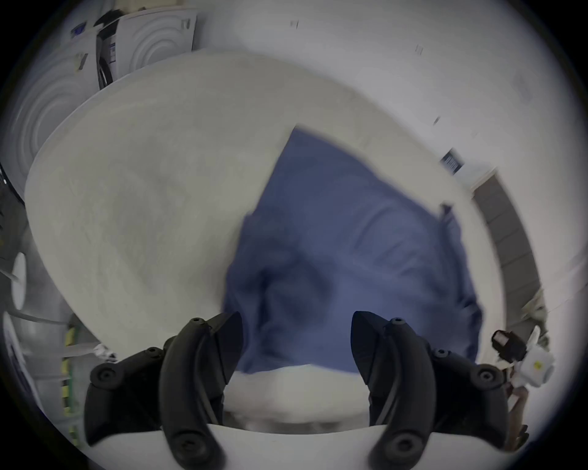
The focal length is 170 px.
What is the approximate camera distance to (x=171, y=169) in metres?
0.174

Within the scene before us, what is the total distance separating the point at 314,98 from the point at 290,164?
1.037 feet

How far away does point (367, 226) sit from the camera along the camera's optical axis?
0.247 m

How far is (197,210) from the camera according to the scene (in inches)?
6.69

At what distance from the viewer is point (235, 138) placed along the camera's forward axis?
227 mm

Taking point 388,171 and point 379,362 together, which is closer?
point 379,362

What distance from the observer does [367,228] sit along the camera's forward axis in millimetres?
247

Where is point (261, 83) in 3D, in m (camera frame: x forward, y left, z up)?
(0.338, 0.085, 0.399)

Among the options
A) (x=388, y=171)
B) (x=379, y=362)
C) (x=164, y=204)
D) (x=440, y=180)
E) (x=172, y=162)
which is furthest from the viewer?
(x=440, y=180)

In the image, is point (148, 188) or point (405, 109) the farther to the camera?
point (405, 109)

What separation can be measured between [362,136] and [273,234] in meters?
0.364

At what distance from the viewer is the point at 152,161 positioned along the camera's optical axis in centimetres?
16.7

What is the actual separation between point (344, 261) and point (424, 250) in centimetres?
22.2

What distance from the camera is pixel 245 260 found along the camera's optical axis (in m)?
0.167

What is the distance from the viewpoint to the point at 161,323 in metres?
0.117

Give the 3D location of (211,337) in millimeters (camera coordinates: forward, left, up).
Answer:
(69, 40, -50)

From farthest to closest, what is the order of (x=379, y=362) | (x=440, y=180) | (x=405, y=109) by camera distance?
(x=405, y=109) → (x=440, y=180) → (x=379, y=362)

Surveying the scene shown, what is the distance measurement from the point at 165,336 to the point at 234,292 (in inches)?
3.24

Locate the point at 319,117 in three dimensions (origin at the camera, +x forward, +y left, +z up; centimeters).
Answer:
(33.4, -5.7, 26.7)

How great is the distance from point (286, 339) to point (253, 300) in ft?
0.162

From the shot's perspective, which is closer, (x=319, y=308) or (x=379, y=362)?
(x=379, y=362)

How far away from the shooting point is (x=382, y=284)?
0.730 feet

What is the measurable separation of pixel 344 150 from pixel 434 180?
0.498 meters
